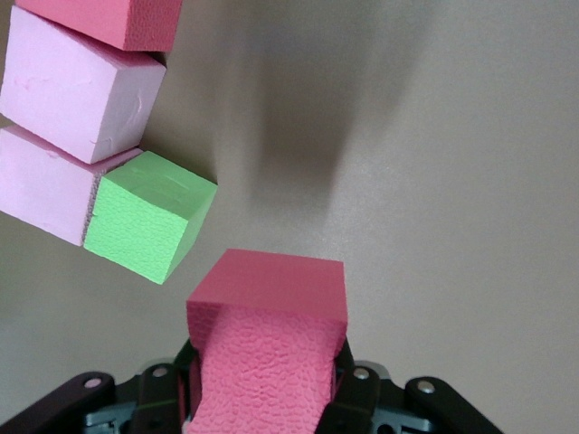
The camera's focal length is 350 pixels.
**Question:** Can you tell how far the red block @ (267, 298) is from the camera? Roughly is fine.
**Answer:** 13 cm.

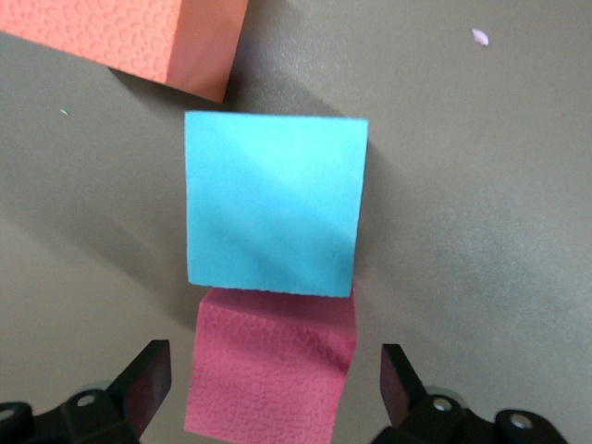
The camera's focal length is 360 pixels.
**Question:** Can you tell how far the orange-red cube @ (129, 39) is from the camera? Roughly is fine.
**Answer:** 11 cm.

